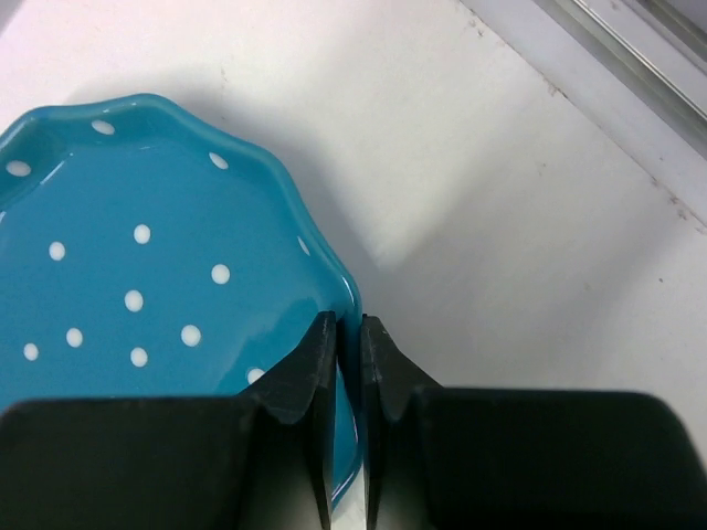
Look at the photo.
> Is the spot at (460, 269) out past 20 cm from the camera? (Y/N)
N.
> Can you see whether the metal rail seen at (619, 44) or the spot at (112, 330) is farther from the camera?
The spot at (112, 330).
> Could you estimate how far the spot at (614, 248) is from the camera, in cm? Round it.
14 cm.
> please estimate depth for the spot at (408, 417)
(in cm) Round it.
4 cm.
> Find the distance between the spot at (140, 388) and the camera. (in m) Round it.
0.17 m.
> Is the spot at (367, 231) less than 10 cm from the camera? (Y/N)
N.
